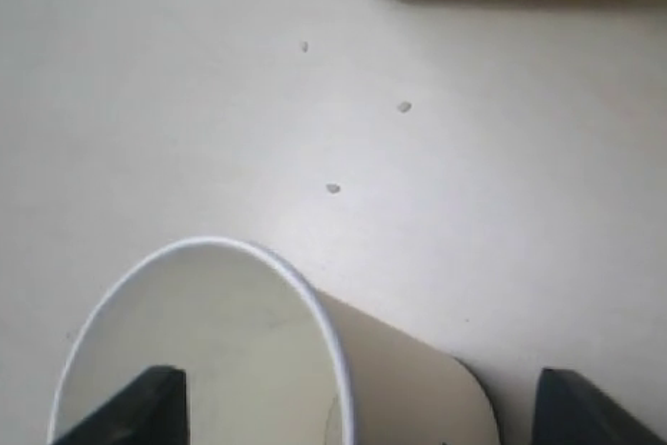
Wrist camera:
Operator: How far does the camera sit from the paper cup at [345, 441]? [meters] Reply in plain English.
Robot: Depth: 0.106 metres.
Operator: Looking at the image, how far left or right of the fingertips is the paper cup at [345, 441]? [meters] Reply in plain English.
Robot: Looks like 0.003 metres to the left.
